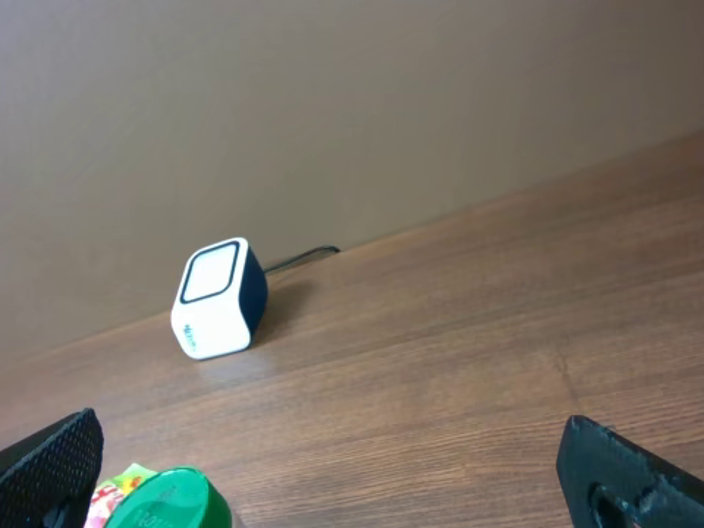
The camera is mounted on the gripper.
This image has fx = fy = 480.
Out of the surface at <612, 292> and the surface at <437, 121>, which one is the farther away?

the surface at <437, 121>

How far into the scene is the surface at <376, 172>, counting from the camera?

0.595 meters

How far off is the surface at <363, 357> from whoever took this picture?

0.429 meters

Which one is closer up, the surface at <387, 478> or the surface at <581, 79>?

the surface at <387, 478>

